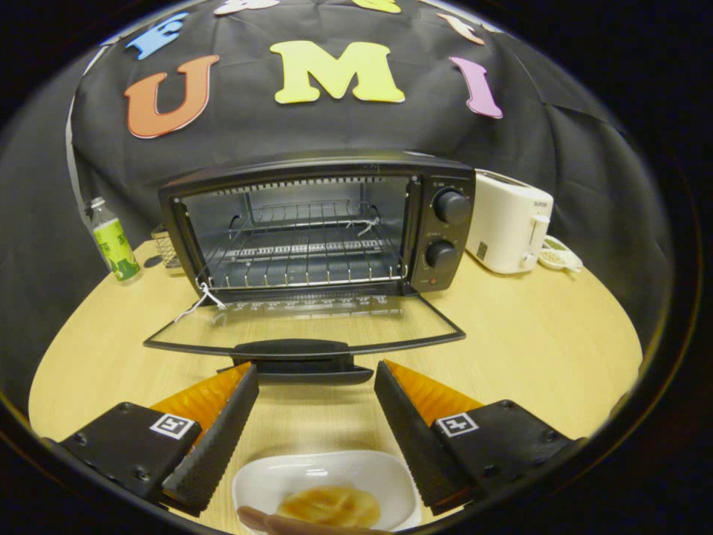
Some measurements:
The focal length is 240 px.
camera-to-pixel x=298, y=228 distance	0.413 meters
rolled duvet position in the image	can't see any rolled duvet
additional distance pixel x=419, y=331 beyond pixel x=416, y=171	0.052 meters
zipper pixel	no zipper in this image
